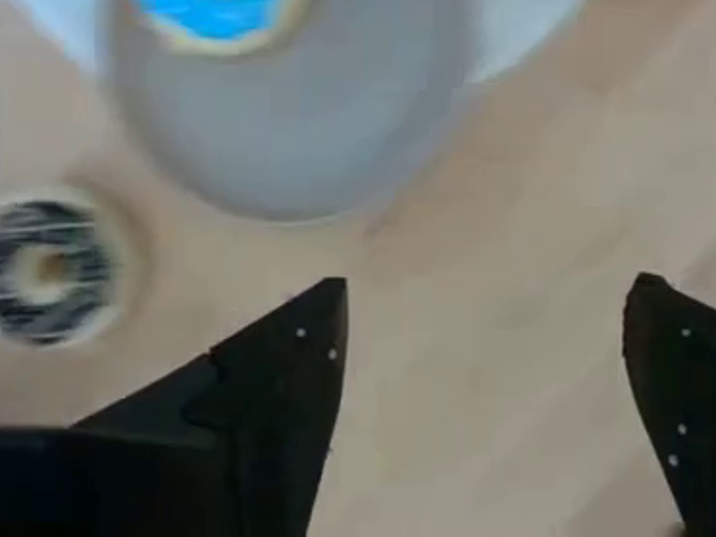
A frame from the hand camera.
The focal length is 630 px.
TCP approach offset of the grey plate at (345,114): 8.9 inches
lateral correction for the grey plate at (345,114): Left by 1.7 inches
